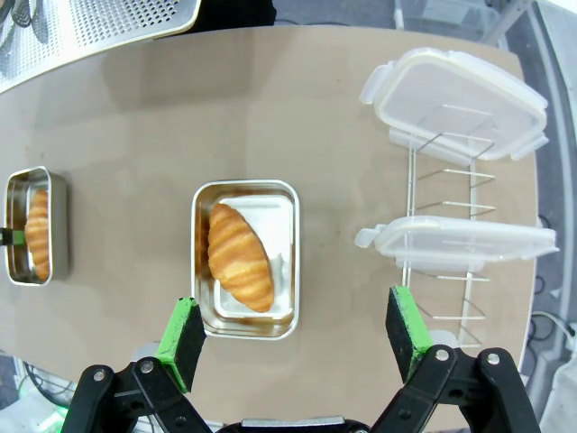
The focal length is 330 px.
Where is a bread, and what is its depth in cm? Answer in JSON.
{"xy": [239, 263], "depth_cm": 38.0}
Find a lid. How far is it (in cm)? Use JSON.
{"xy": [453, 95], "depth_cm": 29.0}
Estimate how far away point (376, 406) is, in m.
0.41
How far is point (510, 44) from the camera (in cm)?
121.9
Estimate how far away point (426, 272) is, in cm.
40.5
